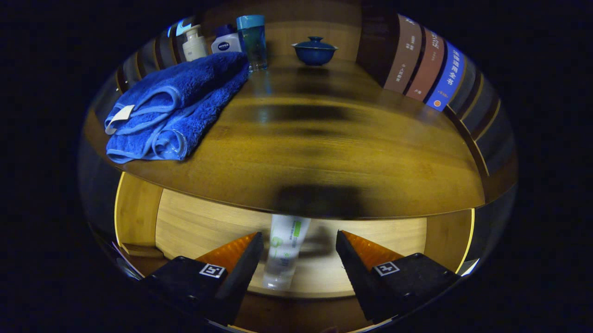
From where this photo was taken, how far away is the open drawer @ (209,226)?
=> 0.18 m
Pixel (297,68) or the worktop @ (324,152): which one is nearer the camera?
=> the worktop @ (324,152)
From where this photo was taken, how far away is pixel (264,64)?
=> 0.17 m
